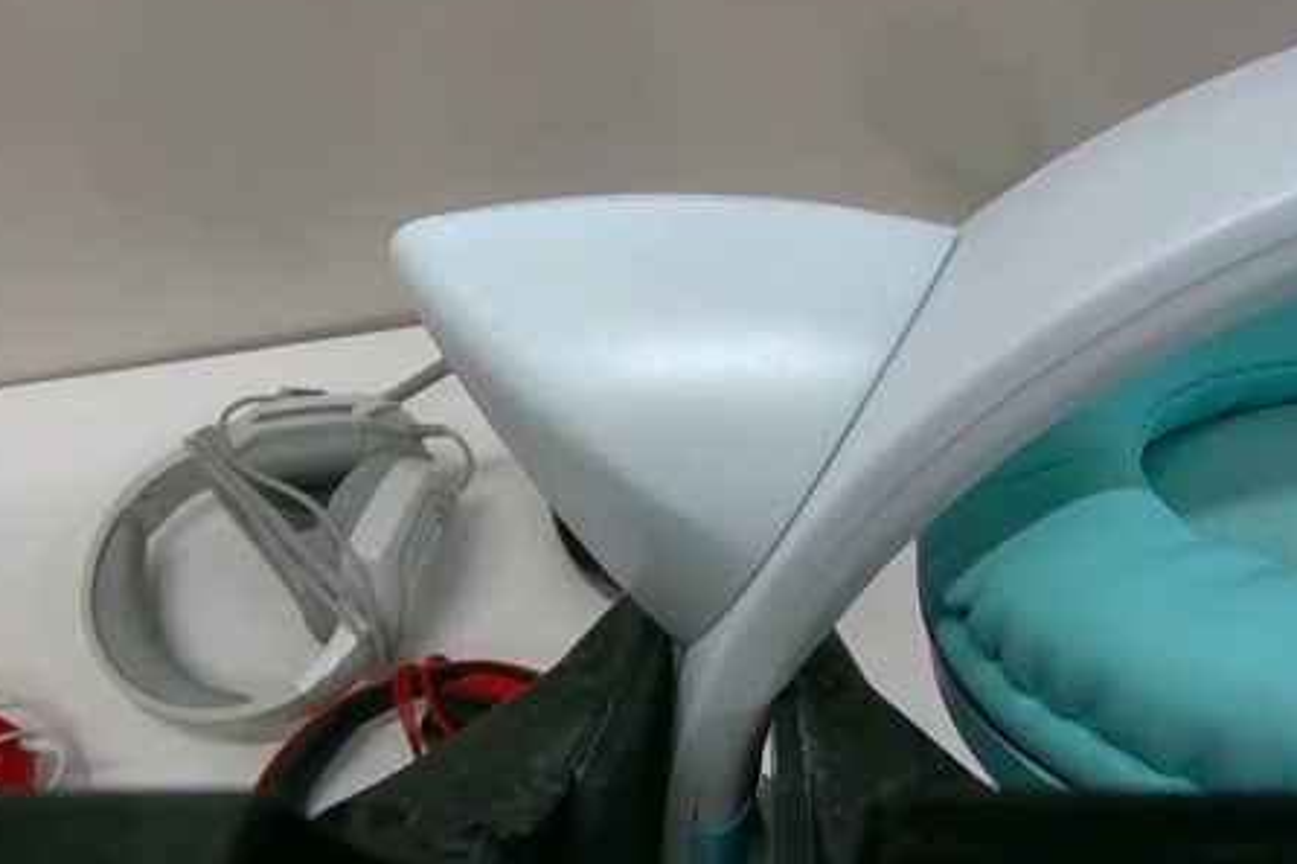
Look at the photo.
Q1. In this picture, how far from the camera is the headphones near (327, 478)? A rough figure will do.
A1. It's about 62 cm away.

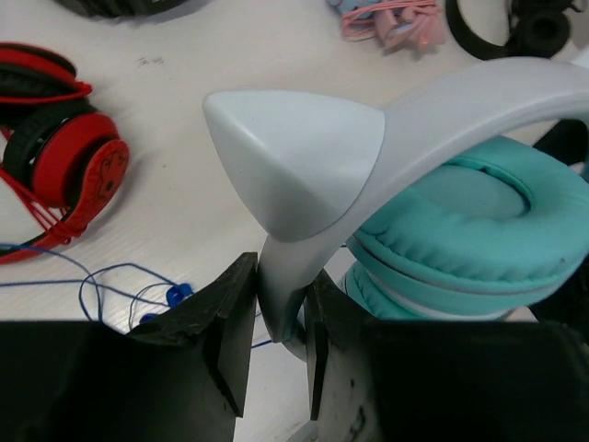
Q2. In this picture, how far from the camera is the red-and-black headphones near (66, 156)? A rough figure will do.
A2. It's about 26 cm away.

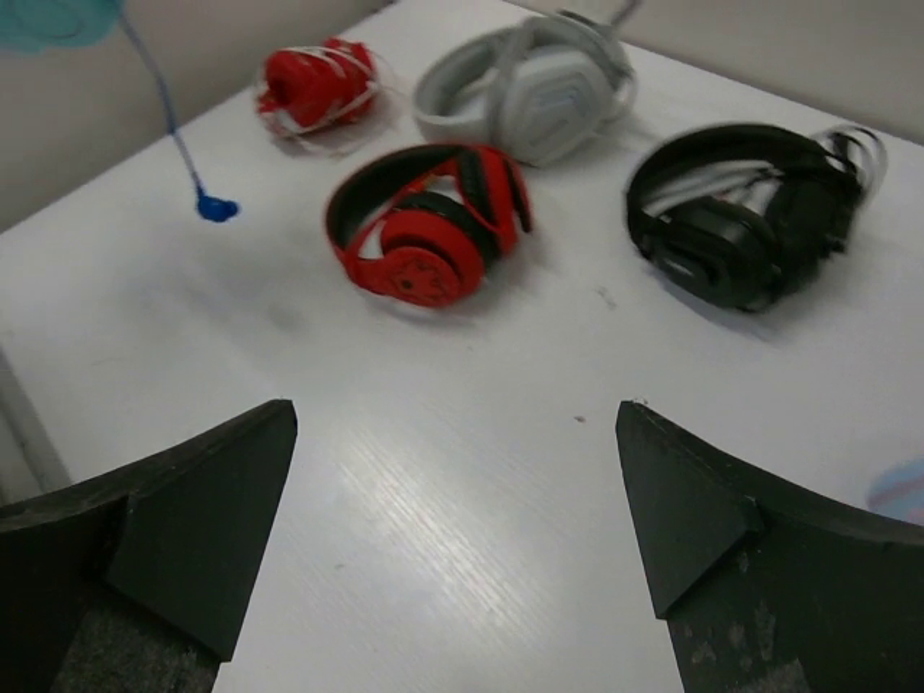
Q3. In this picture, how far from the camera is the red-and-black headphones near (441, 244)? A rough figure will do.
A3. It's about 40 cm away.

